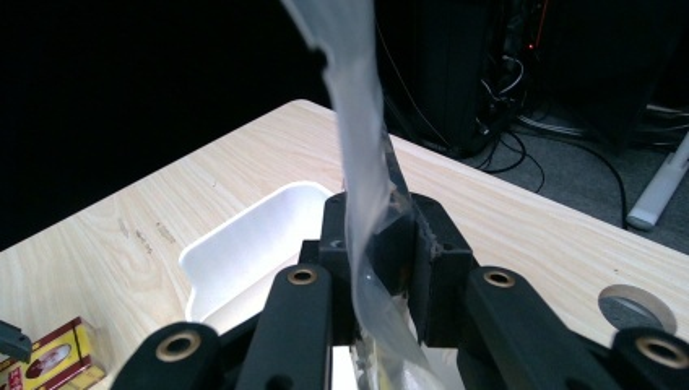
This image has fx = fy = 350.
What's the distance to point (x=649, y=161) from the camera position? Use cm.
133.3 centimeters or so.
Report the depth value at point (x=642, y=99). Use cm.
I'd say 115.2 centimeters.
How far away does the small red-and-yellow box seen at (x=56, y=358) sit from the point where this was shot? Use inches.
That's 11.4 inches.
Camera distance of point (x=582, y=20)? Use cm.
Around 128.3 centimeters.
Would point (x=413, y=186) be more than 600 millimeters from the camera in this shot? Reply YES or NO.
NO
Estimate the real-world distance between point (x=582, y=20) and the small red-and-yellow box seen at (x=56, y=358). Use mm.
Best guess: 1679 millimeters.
